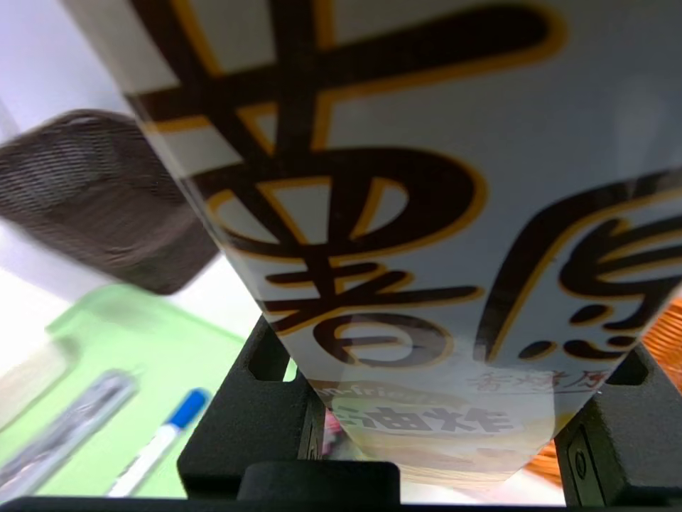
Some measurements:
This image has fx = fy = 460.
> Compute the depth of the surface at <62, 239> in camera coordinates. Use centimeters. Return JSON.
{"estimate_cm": 48.2}
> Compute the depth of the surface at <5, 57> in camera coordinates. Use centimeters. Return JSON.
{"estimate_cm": 65.4}
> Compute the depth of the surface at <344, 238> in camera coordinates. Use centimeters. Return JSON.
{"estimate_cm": 6.7}
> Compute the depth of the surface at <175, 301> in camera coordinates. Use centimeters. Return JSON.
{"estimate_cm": 53.2}
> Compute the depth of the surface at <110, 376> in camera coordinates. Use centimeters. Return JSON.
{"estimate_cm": 45.7}
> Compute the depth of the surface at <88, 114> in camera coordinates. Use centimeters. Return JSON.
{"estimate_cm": 62.7}
